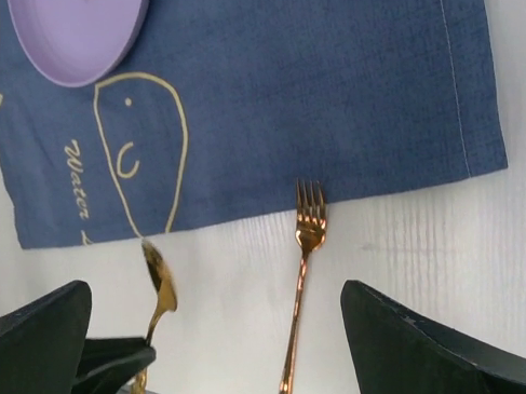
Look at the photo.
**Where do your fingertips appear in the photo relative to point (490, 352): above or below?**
above

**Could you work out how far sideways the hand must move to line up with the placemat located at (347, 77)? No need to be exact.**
8 cm to the right

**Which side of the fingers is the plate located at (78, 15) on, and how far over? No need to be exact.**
14 cm to the left

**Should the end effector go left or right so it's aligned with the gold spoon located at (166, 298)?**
left

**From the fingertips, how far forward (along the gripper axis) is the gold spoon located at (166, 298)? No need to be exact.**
about 4 cm

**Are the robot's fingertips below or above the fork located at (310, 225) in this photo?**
below

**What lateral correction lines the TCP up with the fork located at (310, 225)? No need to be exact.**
7 cm to the right

